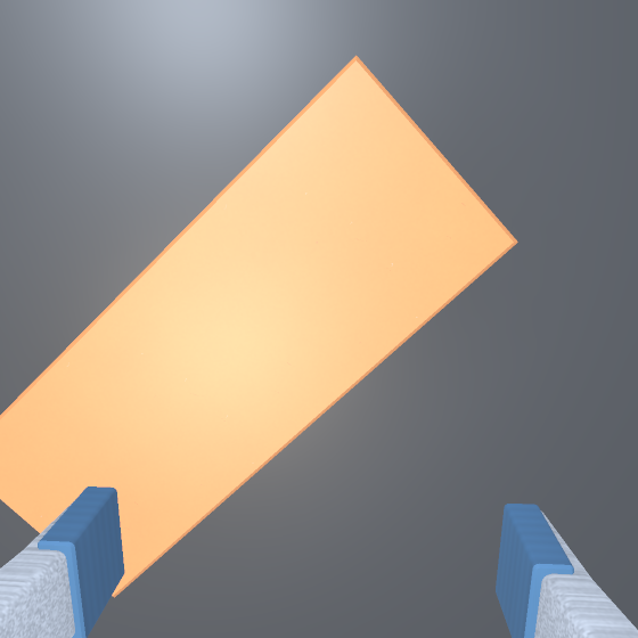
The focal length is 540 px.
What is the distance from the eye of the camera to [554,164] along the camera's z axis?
14.8 cm

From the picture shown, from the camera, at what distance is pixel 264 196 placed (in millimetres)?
116

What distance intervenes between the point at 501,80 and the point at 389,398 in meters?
0.094

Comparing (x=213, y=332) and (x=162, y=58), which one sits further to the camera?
(x=162, y=58)

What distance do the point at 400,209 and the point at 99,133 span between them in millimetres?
89

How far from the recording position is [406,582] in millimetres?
177

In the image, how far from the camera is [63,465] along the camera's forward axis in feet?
0.428

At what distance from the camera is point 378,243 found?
11.8 centimetres

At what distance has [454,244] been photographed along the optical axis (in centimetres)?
11.8

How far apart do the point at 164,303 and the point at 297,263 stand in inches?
1.24

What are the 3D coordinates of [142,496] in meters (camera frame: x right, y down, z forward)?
(-0.043, 0.044, 0.132)

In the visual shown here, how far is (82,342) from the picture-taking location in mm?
124

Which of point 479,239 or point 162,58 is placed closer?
point 479,239

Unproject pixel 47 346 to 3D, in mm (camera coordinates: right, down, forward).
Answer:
(-82, 8, 162)

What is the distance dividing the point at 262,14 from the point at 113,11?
40mm

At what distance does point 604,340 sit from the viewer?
15.8 cm

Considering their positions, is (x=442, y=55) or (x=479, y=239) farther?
(x=442, y=55)
